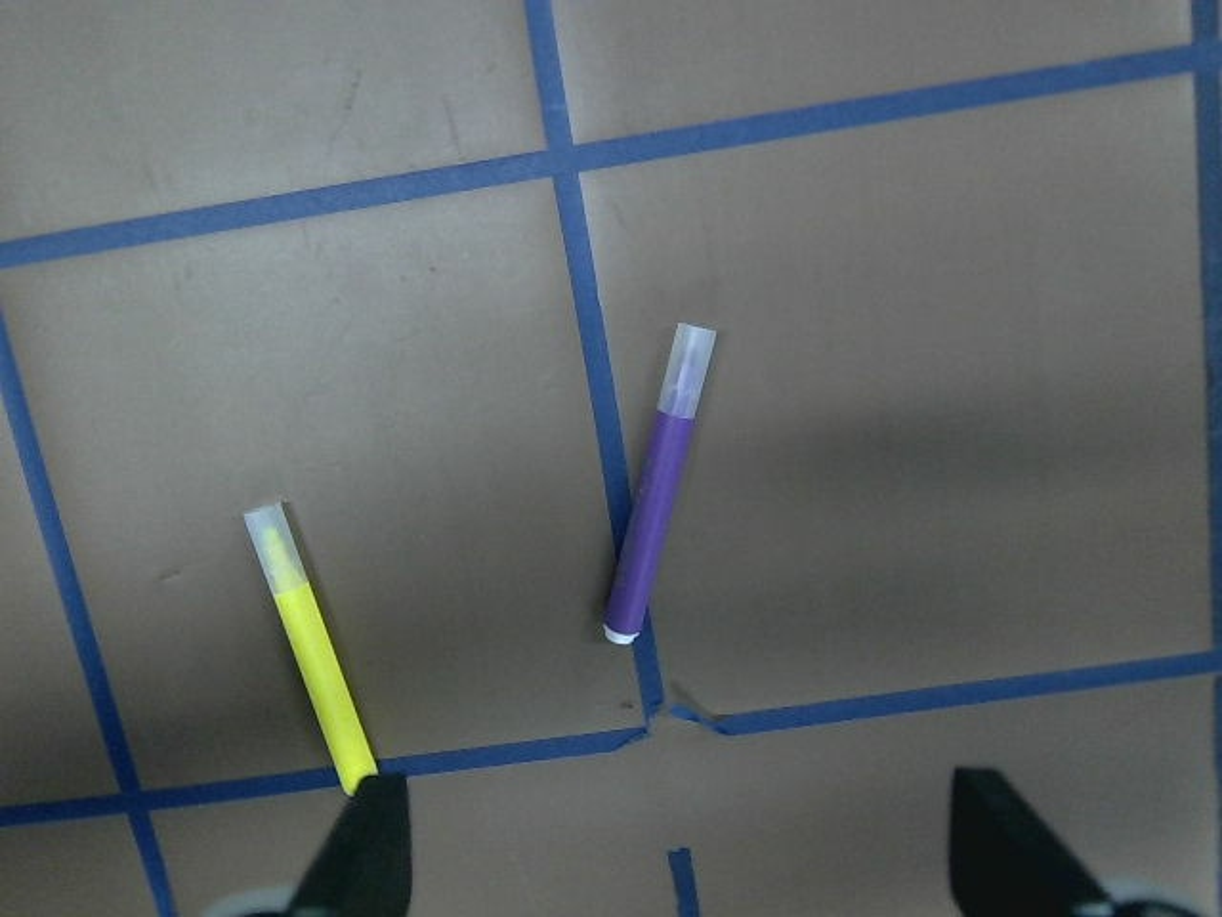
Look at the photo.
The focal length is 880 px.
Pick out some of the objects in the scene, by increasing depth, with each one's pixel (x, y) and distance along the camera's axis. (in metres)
1. purple marker: [692, 348]; 0.343 m
2. yellow marker: [281, 564]; 0.363 m

